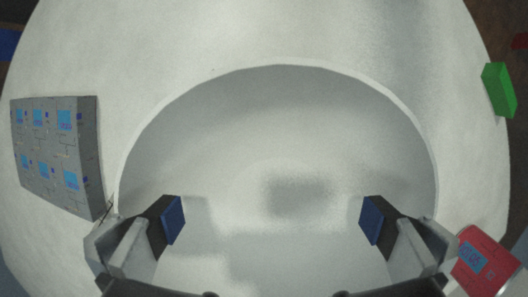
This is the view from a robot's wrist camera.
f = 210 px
Along the gripper's pointing direction, the box near <59, 152> lies ahead of the fingertips by 0.013 m.
Along the gripper's pointing direction, the can near <467, 256> lies ahead of the fingertips by 0.008 m.
Along the gripper's pointing direction, the bowl near <276, 177> lies ahead of the fingertips by 0.038 m.
Along the gripper's pointing direction, the block near <491, 91> lies ahead of the fingertips by 0.042 m.
Along the gripper's pointing direction, point <215, 274> lies ahead of the fingertips by 0.015 m.
Along the gripper's pointing direction, point <248, 271> lies ahead of the fingertips by 0.025 m.
To be level with point <54, 40>, the gripper must still advance 0.040 m.
The planar move that aligns the end effector with the box near <59, 152> is 0.184 m left and 0.030 m up.
